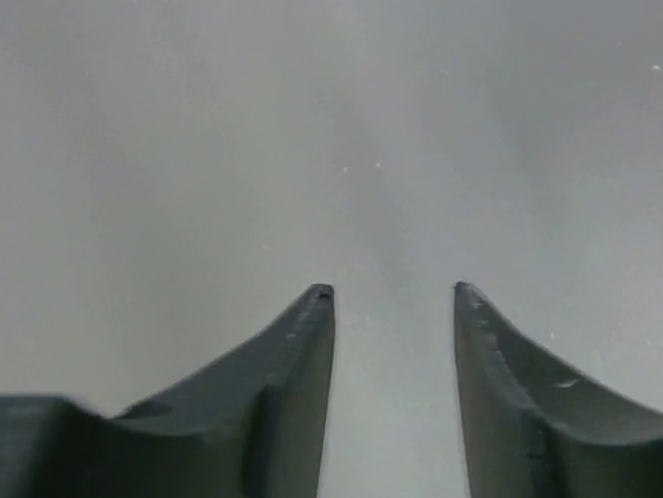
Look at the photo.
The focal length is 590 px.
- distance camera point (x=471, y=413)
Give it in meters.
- 0.112 m, roughly.
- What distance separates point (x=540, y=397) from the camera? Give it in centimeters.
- Close to 7.7 cm.
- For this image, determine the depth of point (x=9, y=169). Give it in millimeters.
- The camera is 323 mm from point (x=9, y=169).
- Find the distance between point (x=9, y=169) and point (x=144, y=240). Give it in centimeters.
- roughly 8.9 cm
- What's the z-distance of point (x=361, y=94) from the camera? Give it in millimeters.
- I'd estimate 242 mm.
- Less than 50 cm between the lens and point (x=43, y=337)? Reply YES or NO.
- YES.
